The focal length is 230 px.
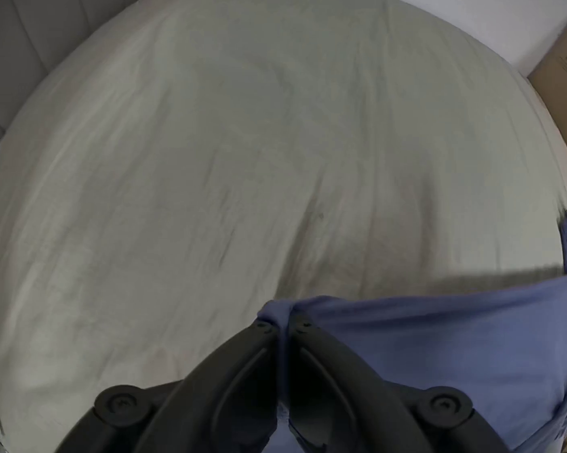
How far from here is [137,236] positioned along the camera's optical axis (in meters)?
0.141

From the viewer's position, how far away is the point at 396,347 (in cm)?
13.3

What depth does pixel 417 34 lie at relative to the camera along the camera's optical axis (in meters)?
0.291

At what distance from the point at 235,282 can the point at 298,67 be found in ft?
0.721

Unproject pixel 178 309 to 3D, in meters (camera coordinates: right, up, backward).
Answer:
(-0.066, -0.053, -0.131)

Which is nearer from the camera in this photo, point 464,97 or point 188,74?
point 188,74

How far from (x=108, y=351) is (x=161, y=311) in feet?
0.187

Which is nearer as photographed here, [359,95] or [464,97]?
[359,95]

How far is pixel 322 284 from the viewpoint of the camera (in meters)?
0.143

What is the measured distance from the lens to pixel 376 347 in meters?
0.136

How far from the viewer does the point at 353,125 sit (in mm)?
184

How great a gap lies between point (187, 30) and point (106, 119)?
18.6 cm

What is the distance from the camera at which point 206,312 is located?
13.2 cm

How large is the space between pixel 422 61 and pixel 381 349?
0.383 m

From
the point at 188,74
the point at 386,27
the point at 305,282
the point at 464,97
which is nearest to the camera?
the point at 305,282

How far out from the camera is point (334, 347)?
0.242 ft

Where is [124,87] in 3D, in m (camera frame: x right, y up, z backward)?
(-0.180, 0.154, -0.185)

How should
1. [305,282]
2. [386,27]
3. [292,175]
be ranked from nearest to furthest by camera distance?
[305,282] → [292,175] → [386,27]

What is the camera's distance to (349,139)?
17.9 cm

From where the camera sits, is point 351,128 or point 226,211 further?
point 351,128

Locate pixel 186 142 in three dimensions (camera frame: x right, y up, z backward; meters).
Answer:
(-0.079, 0.067, -0.166)

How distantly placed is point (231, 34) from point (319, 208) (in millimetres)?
260

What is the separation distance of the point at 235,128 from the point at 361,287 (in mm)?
153
